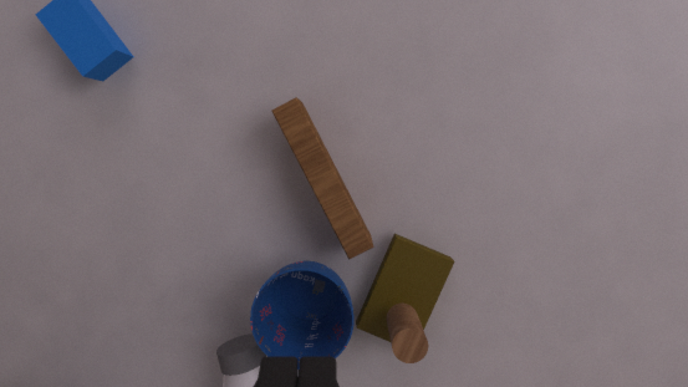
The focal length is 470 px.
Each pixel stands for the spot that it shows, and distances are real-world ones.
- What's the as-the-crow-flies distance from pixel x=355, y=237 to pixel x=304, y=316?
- 8 centimetres
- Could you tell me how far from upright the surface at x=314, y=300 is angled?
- 90 deg
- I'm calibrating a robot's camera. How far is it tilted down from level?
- 84 deg
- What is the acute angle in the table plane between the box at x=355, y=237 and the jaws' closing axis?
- 62 deg
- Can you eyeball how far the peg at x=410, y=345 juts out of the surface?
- 4 centimetres
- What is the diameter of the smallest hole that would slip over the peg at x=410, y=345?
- 2 centimetres
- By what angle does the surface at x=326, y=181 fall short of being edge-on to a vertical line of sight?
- 90 deg
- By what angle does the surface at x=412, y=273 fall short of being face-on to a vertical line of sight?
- 0 deg
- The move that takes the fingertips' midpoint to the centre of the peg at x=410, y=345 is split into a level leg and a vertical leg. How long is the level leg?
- 7 centimetres
